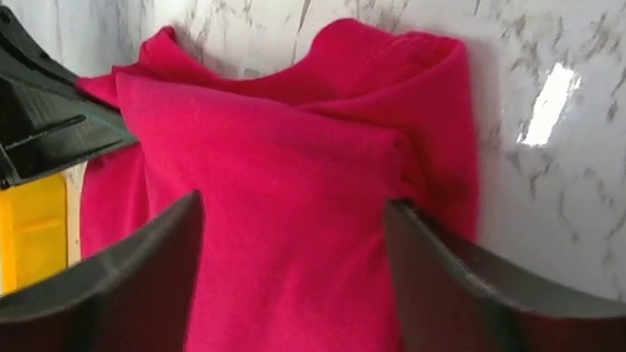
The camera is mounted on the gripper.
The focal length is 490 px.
Give the depth of the red cloth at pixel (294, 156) relative to the camera. Measure in cm. Number only. 16.1
